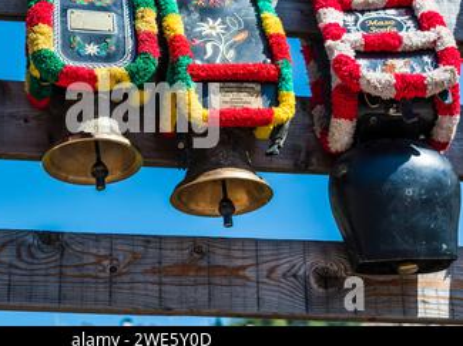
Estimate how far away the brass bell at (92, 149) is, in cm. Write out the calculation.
Edges: (48, 175), (117, 122)
True size ≈ 30.6 cm
Apparent size = √((117 − 48)² + (175 − 122)²) = 87 px
Focal length ≈ 1120 px
Depth = focal length × true size / apparent size = 1120 × 30.6 / 87 = 393.9 cm
